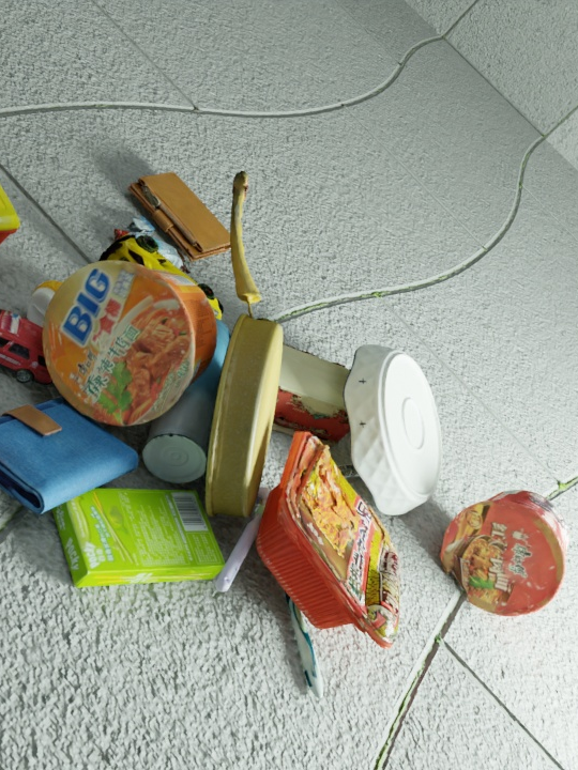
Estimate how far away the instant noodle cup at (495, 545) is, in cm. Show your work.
Edge pixels: (440, 553), (566, 553)
Physical size parallel to the image plane ≈ 14.8 cm
Apparent size = 566 - 440 = 126 px
Focal length ≈ 980 px
Depth = focal length × physical size / apparent size = 980 × 14.8 / 126 = 115.1 cm
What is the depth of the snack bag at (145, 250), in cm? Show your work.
Edge pixels: (104, 254), (188, 271)
Physical size parallel to the image plane ≈ 10.3 cm
Apparent size = √((188 - 104)² + (271 - 254)²) = 86 px
Depth = focal length × physical size / apparent size = 980 × 10.3 / 86 = 117.4 cm
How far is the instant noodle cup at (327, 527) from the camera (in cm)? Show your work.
Edge pixels: (279, 483), (392, 643)
Physical size parallel to the image plane ≈ 19.1 cm
Apparent size = √((392 - 279)² + (643 - 483)²) = 196 px
Depth = focal length × physical size / apparent size = 980 × 19.1 / 196 = 95.5 cm
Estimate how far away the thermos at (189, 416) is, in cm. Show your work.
Edge pixels: (217, 319), (188, 483)
Physical size parallel to the image plane ≈ 17.4 cm
Apparent size = √((217 - 188)² + (483 - 319)²) = 167 px
Depth = focal length × physical size / apparent size = 980 × 17.4 / 167 = 102.1 cm
